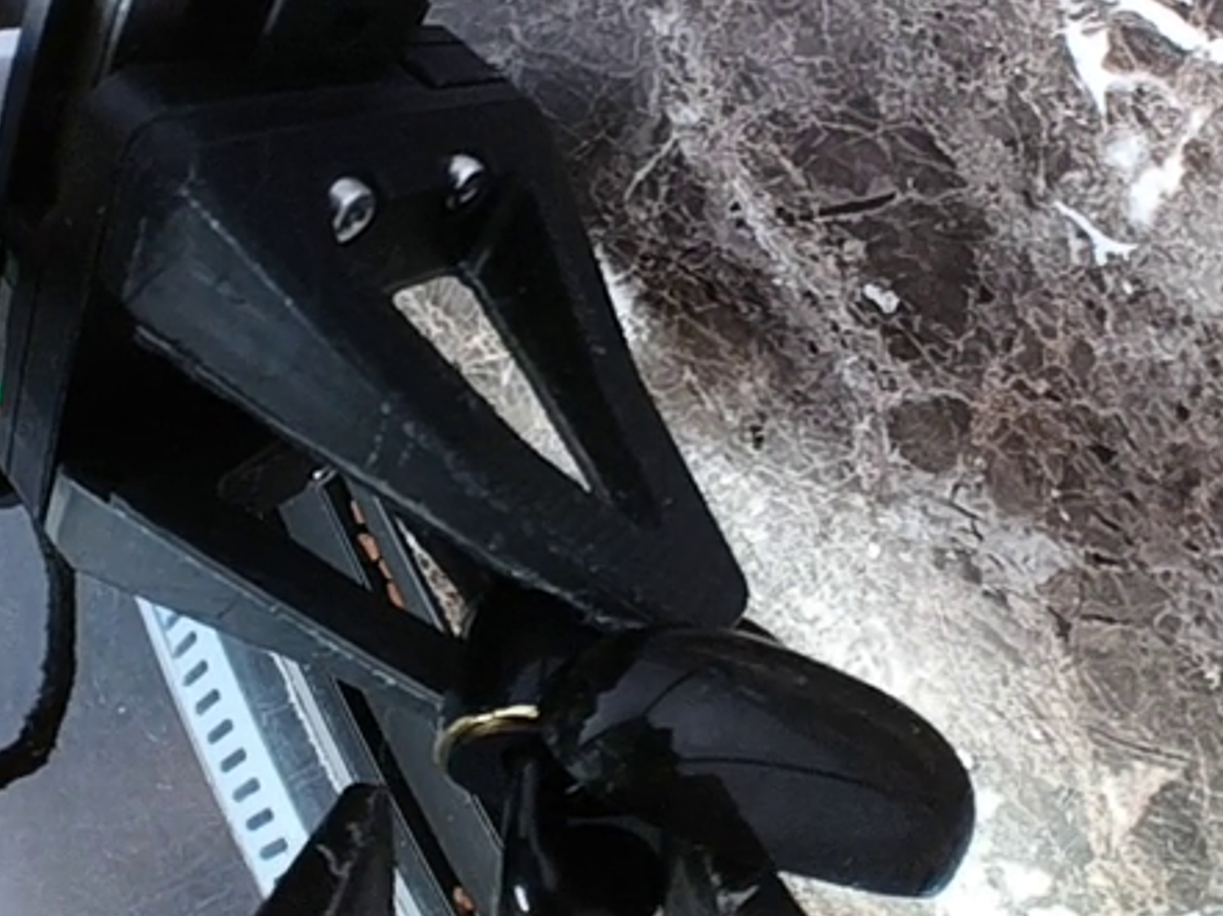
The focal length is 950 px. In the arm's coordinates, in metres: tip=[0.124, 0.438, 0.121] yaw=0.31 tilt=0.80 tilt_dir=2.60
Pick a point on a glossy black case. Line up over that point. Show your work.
Glossy black case: at (773, 765)
Spot straight below the gripper: (528, 826)
Gap right in the picture ≈ 0.027 m
Gap up in the picture ≈ 0.011 m
Picture right, in the arm's axes = (cos(yaw), sin(yaw)) = (cos(0.31), sin(0.31)) = (0.952, 0.305)
Picture up, in the arm's axes = (-sin(yaw), cos(yaw)) = (-0.305, 0.952)
Move = gap right × picture right + gap up × picture up = 0.027 × (0.952, 0.305) + 0.011 × (-0.305, 0.952) = (0.022, 0.019) m
New position = tip + move = (0.124, 0.438) + (0.022, 0.019) = (0.146, 0.457) m
Length of the move = √(0.022² + 0.019²) = 0.029 m
Lined up already (within 0.02 m)? 0.029 ≥ 0.02, so no
